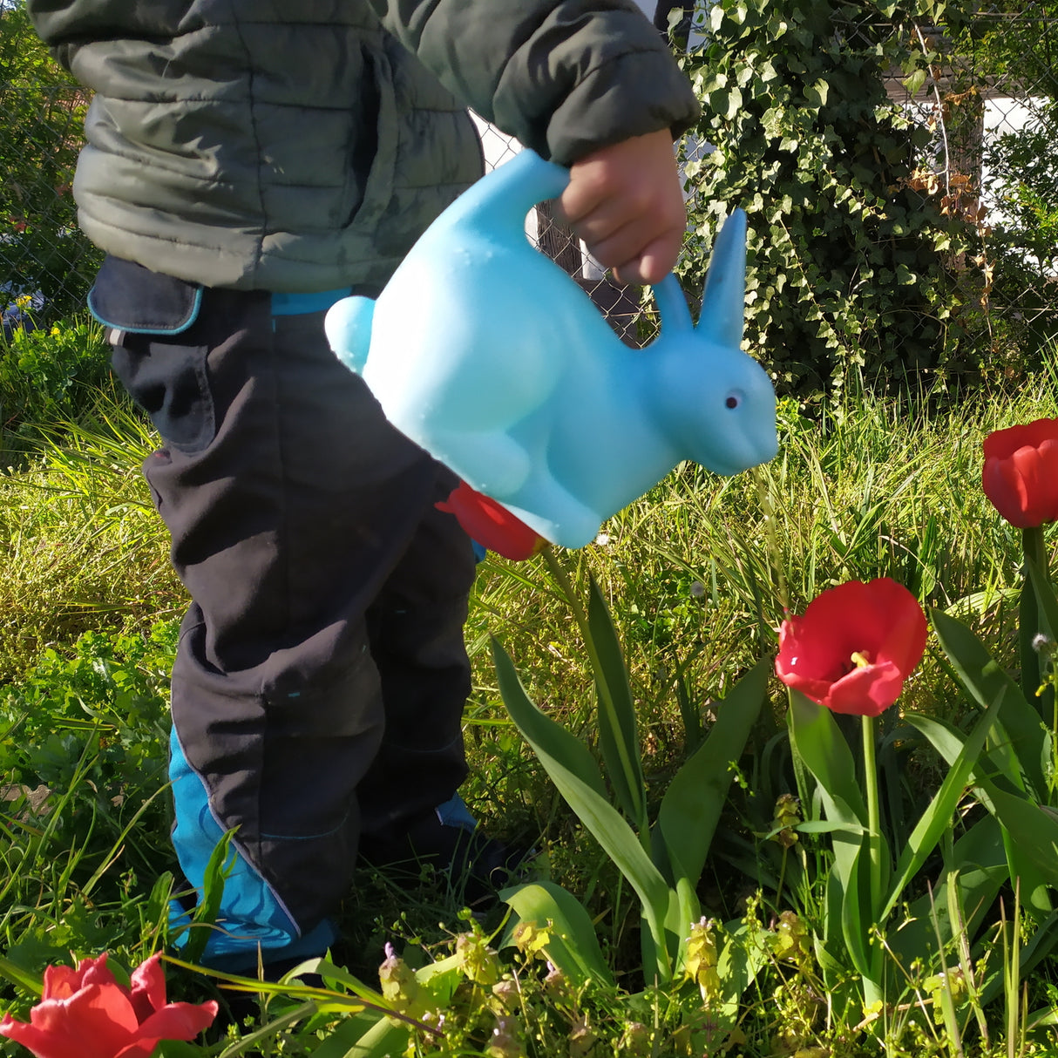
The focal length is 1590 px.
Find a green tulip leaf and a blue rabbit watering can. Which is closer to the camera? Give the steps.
Green tulip leaf: pixel (587, 799), depth ≈ 92.2 cm
Blue rabbit watering can: pixel (552, 369), depth ≈ 77.8 cm
Comparison: 77.8 < 92.2
Answer: blue rabbit watering can
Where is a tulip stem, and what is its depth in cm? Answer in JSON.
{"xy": [873, 818], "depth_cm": 93.1}
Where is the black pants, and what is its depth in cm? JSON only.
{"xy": [295, 603], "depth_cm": 99.6}
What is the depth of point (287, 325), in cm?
95.7
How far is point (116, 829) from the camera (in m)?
1.165
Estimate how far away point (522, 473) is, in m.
0.780
